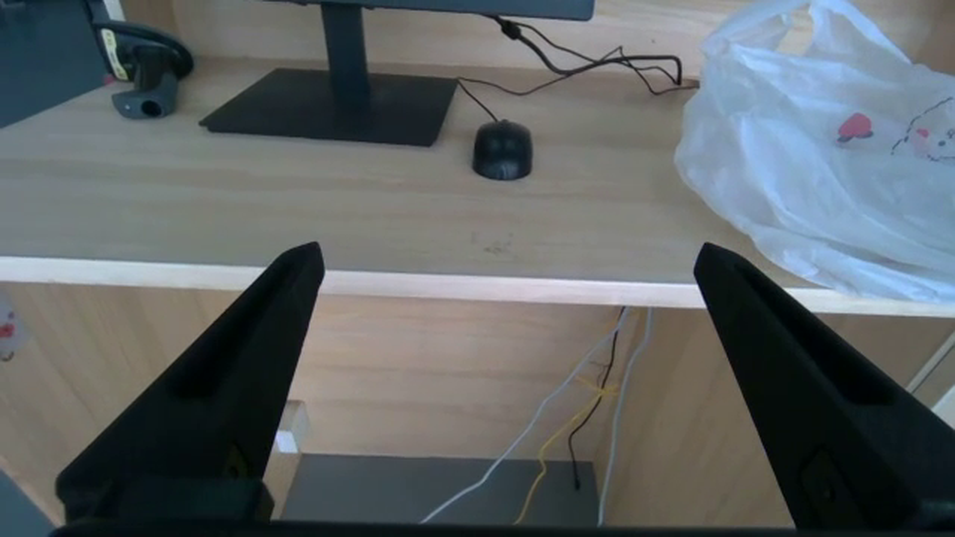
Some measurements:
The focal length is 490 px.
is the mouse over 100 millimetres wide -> nope
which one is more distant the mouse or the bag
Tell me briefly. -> The mouse is further away.
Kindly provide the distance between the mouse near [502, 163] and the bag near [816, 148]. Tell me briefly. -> Around 226 millimetres.
